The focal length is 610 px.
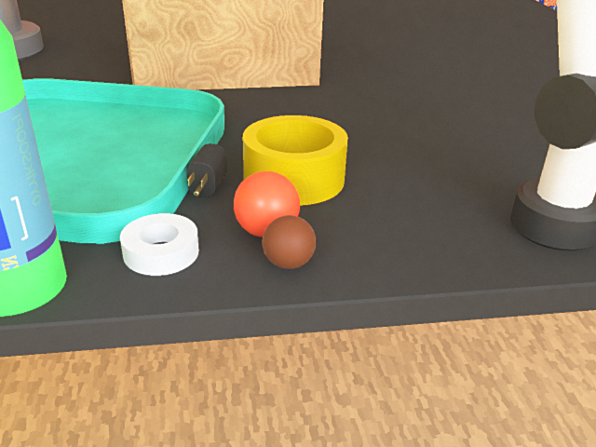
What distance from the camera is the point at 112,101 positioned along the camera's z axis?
30.49 inches

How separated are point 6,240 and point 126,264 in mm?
105

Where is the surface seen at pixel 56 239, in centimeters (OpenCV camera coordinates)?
(-18.1, 1.2, 45.1)

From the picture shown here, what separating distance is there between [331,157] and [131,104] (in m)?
0.330

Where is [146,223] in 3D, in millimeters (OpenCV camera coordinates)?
(-127, 0, 510)

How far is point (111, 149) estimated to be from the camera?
66.3 centimetres

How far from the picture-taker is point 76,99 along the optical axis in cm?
78.1

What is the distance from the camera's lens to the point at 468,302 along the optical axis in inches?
18.91

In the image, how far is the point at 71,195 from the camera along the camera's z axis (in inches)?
22.74

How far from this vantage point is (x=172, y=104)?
764mm

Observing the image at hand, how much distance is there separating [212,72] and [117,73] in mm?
159

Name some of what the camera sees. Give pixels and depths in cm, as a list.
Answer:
- ball (289, 241): 46.7 cm
- plug (207, 170): 56.8 cm

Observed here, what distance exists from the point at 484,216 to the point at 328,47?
20.66 inches

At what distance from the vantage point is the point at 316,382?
157.5 centimetres

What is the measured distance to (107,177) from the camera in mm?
609
